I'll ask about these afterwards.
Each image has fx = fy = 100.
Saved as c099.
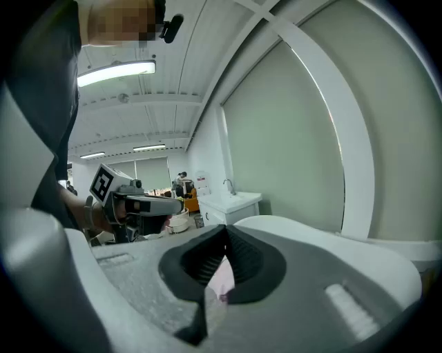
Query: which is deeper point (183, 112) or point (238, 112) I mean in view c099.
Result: point (183, 112)
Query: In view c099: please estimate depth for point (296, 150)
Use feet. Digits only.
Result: 2.9
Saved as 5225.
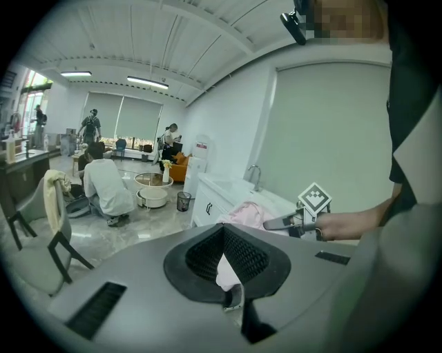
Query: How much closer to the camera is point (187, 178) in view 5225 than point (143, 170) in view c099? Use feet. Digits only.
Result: 8.6
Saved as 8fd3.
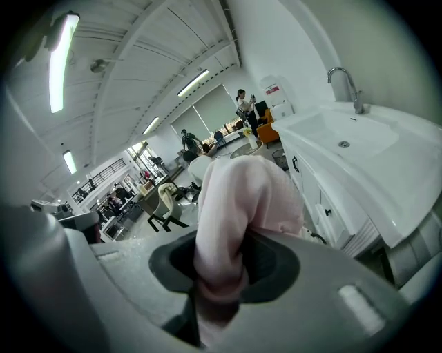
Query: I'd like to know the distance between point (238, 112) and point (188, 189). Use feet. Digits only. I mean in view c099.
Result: 14.2
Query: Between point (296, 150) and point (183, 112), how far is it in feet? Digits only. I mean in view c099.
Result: 9.4
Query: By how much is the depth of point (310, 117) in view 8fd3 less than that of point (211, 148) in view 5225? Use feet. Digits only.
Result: 4.9
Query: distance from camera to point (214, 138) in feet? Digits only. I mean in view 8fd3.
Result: 16.2
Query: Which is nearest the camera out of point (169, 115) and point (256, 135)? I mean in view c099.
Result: point (256, 135)
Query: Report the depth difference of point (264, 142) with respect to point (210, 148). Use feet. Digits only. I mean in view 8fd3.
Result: -8.6
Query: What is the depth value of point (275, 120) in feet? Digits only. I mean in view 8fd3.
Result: 5.0
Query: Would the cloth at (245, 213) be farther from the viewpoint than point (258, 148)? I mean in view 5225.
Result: no
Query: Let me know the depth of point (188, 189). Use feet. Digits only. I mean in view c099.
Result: 16.4
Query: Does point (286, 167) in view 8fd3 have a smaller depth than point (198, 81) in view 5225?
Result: yes
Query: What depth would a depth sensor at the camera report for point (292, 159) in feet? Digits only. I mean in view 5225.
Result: 3.3
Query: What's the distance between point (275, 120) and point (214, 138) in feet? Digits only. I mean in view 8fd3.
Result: 12.2
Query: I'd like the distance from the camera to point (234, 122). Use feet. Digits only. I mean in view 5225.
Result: 5.2
